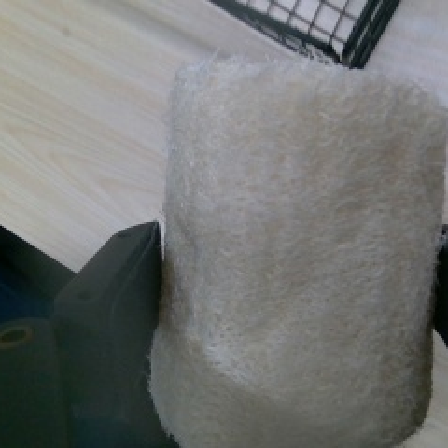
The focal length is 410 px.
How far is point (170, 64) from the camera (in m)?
0.245
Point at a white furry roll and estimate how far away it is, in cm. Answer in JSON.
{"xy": [292, 350], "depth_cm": 6.7}
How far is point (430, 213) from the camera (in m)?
0.071
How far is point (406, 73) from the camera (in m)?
0.209
